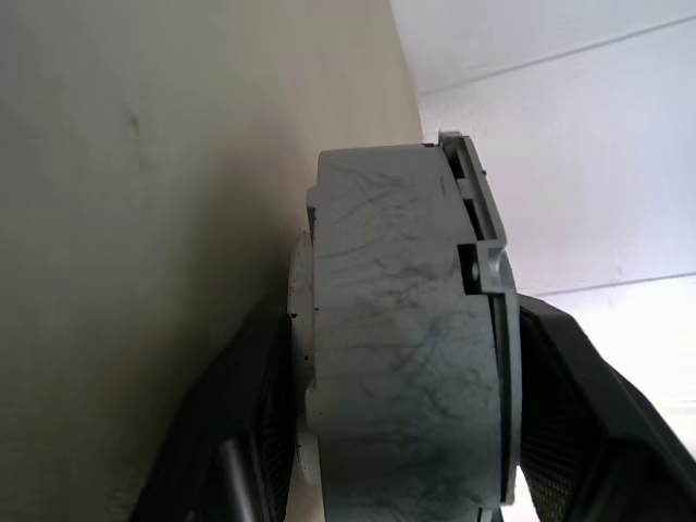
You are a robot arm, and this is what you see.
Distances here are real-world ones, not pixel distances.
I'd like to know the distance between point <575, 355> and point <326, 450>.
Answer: roughly 43 mm
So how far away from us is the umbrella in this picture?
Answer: I don't see the umbrella anywhere in the frame.
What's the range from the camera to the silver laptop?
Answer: No silver laptop in view, so I can't say.
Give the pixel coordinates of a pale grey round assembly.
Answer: <398, 336>
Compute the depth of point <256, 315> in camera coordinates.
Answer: roughly 83 mm
